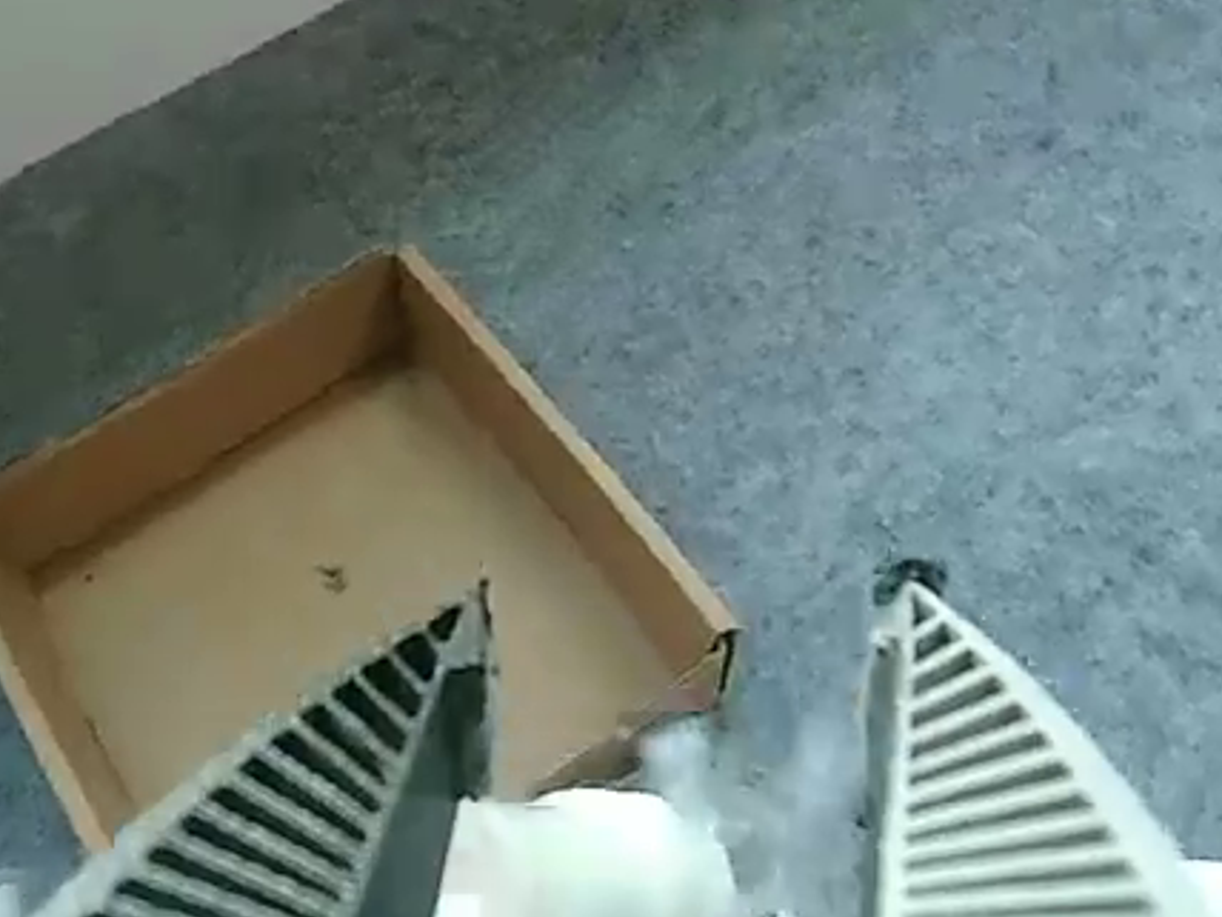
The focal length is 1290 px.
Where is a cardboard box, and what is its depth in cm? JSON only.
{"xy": [167, 572], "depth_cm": 37.1}
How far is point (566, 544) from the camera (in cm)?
36.4
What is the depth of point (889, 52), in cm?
45.5
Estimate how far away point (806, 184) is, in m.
0.426
